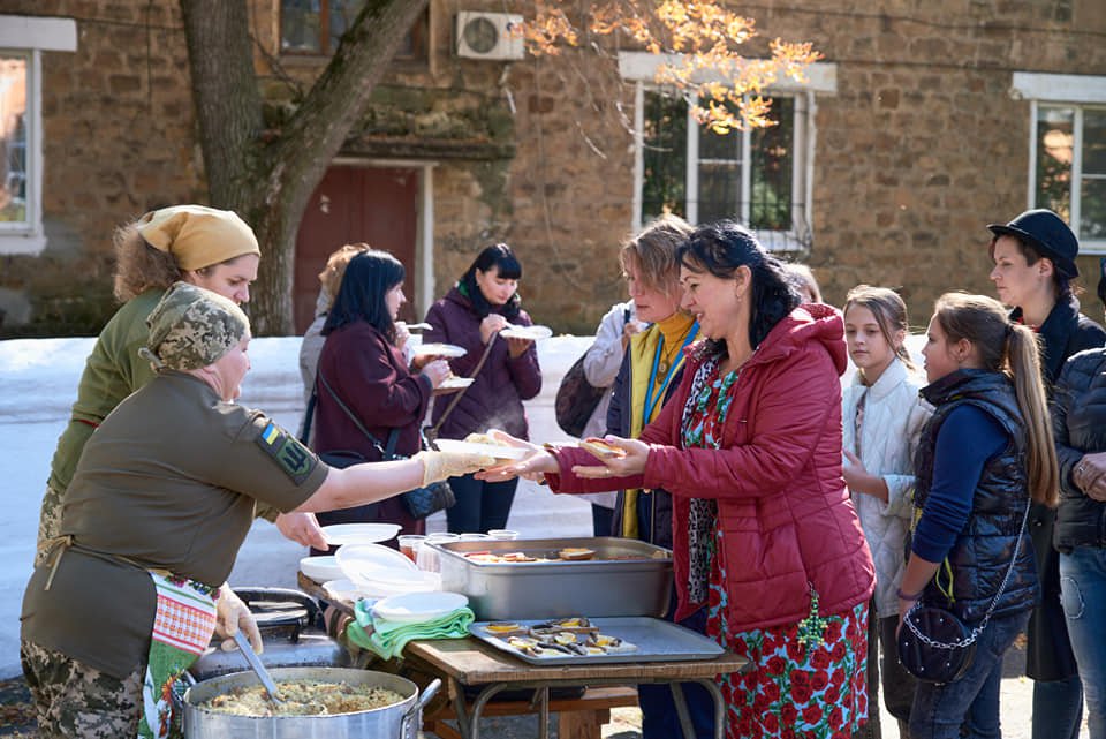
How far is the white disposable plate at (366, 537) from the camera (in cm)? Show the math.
Endpoints: (323, 534), (402, 529)
True span ≈ 24.6 cm
Apparent span = sqrt((402 - 323)^2 + (534 - 529)^2) = 79 px
Focal length ≈ 1380 px
Distance from the camera = focal length * true span / apparent span = 1380 * 24.6 / 79 = 429.7 cm
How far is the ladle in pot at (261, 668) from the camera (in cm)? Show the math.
Endpoints: (236, 632), (280, 704)
True span ≈ 19.0 cm
Apparent span = sqrt((280 - 236)^2 + (704 - 632)^2) = 84 px
Distance from the camera = focal length * true span / apparent span = 1380 * 19.0 / 84 = 312.1 cm
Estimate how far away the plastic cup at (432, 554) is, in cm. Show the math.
Endpoints: (446, 532), (424, 570)
True span ≈ 13.0 cm
Apparent span = sqrt((446 - 424)^2 + (570 - 532)^2) = 44 px
Distance from the camera = focal length * true span / apparent span = 1380 * 13.0 / 44 = 407.7 cm
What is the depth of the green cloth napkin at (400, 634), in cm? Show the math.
Endpoints: (346, 627), (467, 636)
True span ≈ 30.6 cm
Apparent span = sqrt((467 - 346)^2 + (636 - 627)^2) = 121 px
Distance from the camera = focal length * true span / apparent span = 1380 * 30.6 / 121 = 349.0 cm
